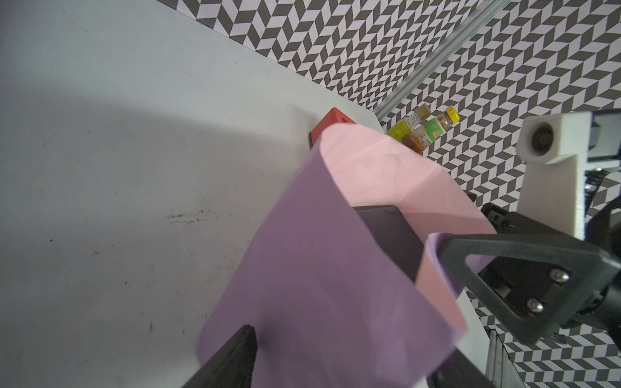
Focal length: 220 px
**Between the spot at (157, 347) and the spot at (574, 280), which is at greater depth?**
The spot at (157, 347)

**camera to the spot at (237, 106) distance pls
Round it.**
31cm

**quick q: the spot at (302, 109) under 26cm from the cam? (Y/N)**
N

